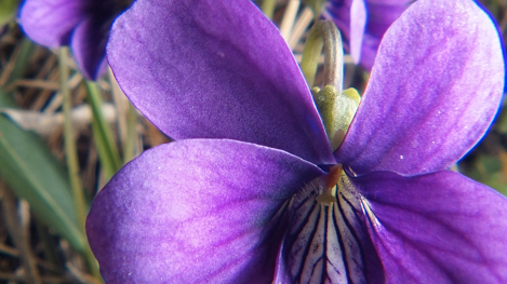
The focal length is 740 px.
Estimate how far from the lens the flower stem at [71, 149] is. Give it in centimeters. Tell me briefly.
Approximately 5.9 centimetres.
